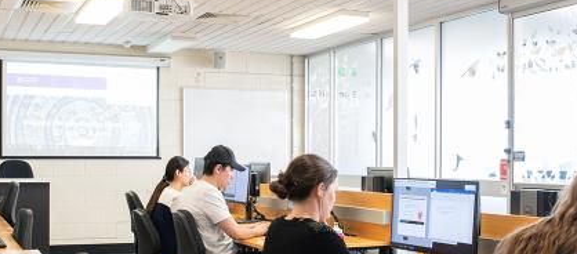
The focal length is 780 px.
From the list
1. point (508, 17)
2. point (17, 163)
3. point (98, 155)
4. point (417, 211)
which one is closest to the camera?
point (417, 211)

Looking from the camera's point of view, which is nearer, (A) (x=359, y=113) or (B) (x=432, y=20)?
(B) (x=432, y=20)

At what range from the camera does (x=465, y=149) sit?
296 inches

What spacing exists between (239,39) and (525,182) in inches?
153

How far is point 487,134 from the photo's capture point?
286 inches

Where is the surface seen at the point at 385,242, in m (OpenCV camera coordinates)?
(0.58, 0.69, 4.64)

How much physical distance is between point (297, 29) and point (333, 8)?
3.59 feet

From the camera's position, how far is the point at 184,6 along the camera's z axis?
19.3 ft

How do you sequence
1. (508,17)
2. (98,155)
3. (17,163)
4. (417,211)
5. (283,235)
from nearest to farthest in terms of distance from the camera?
(283,235)
(417,211)
(508,17)
(17,163)
(98,155)

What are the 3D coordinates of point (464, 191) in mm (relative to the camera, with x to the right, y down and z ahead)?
(712, 261, 3168)

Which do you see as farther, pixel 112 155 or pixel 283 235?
pixel 112 155

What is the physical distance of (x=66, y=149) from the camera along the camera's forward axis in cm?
949

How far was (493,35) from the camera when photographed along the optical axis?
7.25 metres

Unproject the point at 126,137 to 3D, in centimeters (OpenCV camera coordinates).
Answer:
(-205, 13, 979)

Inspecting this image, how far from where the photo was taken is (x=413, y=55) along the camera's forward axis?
27.4ft

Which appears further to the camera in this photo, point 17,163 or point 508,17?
point 17,163

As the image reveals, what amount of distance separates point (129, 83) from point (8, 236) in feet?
17.3

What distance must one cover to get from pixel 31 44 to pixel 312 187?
23.9 ft

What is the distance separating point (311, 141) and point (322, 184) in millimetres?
7574

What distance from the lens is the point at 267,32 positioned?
8647mm

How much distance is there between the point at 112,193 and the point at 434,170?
13.3 feet

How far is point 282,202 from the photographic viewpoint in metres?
6.15

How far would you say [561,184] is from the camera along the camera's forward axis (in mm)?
6370
